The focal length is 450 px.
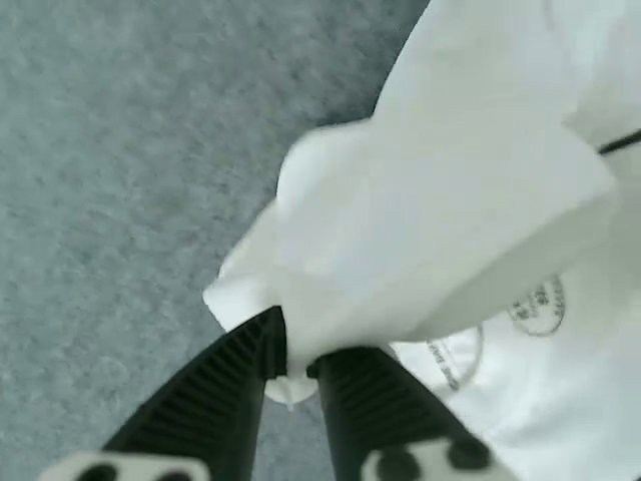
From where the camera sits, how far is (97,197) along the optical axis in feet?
0.78

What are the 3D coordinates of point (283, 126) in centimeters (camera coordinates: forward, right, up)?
(20.5, -1.3, 5.0)

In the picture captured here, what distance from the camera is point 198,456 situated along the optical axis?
8.0cm

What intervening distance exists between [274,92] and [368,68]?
0.04 m

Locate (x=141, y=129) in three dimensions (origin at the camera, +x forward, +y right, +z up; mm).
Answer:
(224, -84, 52)

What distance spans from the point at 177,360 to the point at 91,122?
0.13m

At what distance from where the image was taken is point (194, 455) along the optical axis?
80mm

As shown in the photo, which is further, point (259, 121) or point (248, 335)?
point (259, 121)

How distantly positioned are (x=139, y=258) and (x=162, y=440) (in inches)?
6.65

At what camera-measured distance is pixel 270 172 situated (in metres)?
0.21

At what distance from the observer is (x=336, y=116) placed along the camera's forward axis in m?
0.20

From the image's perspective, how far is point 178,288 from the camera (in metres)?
0.23

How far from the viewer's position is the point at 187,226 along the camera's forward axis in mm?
227

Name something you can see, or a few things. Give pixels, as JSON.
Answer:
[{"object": "white shirt", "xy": [451, 230]}]

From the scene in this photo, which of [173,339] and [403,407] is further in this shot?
[173,339]

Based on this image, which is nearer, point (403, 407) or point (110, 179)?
point (403, 407)

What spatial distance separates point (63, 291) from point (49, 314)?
17mm

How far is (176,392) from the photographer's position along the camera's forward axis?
0.310 ft
